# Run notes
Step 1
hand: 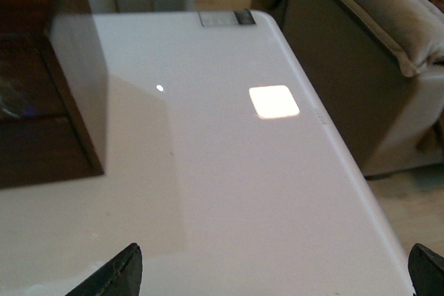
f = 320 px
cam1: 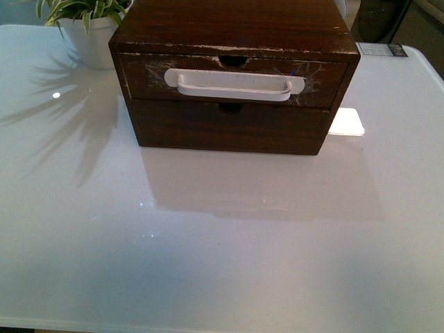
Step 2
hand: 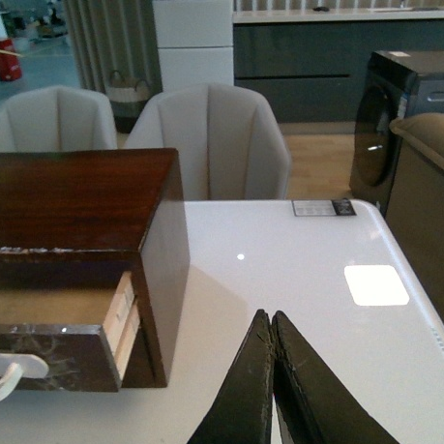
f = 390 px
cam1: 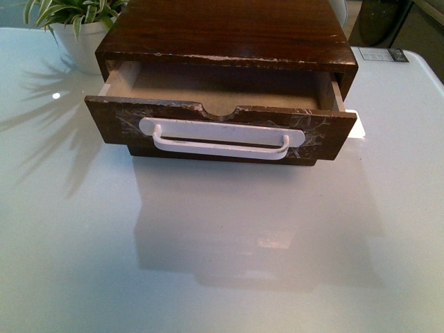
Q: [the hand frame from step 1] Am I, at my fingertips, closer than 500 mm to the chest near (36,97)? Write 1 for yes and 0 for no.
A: 1
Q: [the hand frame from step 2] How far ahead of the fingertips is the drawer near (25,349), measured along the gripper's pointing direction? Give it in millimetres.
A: The drawer near (25,349): 137 mm.
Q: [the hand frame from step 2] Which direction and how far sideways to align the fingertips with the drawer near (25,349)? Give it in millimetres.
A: Best guess: 173 mm to the left.
